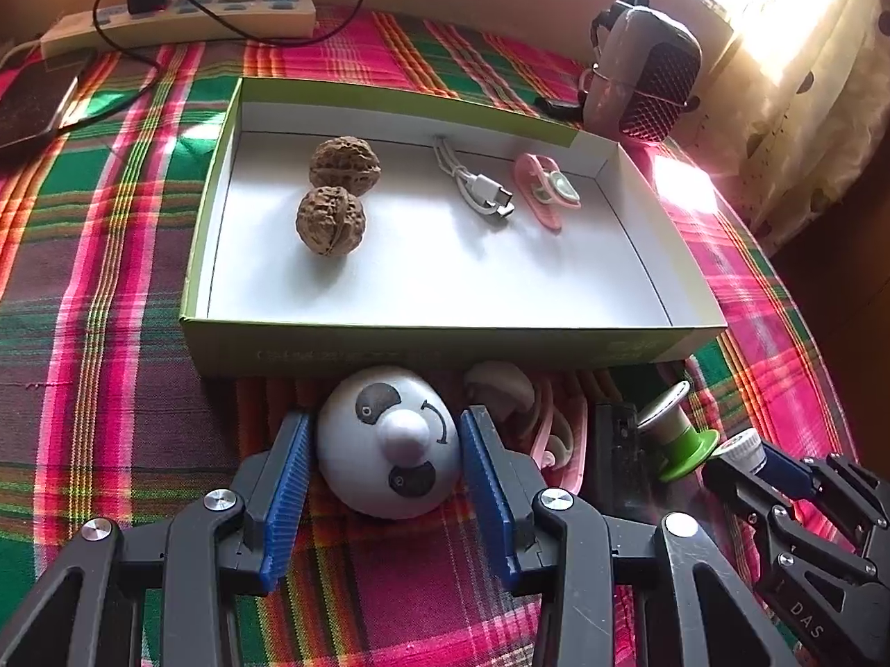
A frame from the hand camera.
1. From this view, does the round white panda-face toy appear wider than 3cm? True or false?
true
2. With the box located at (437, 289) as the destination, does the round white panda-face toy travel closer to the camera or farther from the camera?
farther
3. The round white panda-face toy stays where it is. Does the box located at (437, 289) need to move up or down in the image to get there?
down
